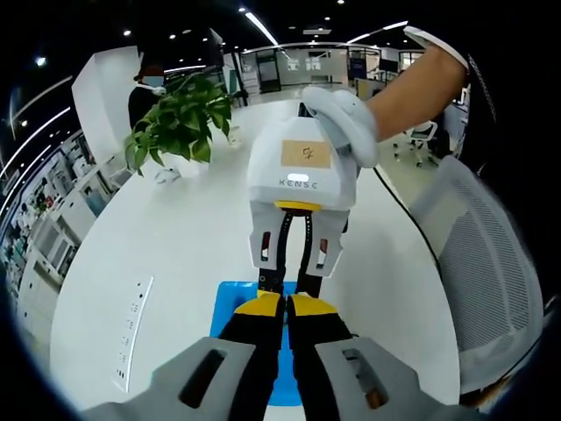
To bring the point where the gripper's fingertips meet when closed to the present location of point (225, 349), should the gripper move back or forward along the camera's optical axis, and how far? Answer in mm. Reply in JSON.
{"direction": "back", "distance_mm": 67}

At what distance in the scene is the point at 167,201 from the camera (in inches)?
20.19

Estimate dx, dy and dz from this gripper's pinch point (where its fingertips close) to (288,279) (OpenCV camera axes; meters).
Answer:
(0.003, 0.053, 0.177)

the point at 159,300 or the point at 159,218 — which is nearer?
the point at 159,300

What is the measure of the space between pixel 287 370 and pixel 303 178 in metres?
0.246

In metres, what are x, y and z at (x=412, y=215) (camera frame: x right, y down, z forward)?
(0.296, 0.008, 0.356)

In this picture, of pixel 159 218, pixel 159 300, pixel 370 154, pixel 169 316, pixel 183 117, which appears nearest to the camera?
pixel 370 154

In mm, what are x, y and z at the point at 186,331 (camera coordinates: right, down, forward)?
(-164, 200, 228)

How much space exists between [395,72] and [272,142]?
17.613 feet

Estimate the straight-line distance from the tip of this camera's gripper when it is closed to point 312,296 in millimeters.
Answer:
48

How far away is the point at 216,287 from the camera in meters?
0.291

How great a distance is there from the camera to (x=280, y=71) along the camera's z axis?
4.924m

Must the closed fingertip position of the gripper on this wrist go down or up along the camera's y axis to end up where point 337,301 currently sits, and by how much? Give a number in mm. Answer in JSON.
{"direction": "down", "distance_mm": 78}

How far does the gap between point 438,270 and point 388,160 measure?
201.1 centimetres

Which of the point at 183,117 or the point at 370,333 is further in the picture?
the point at 183,117

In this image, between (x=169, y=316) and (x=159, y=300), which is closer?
(x=169, y=316)

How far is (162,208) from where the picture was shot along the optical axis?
491 mm

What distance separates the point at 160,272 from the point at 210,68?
6.314 meters

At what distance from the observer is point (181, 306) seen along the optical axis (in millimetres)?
263

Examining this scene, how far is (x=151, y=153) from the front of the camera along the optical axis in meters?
0.456

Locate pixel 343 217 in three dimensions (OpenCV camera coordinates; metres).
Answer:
(0.049, 0.004, 0.149)

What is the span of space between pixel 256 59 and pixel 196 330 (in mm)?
6986

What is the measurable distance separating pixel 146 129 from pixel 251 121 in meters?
0.669

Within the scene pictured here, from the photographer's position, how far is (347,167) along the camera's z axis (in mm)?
109

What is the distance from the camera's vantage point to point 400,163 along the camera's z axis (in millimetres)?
1813

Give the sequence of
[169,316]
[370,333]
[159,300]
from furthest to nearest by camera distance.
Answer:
[159,300] → [169,316] → [370,333]

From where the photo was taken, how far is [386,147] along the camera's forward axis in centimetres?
212.4
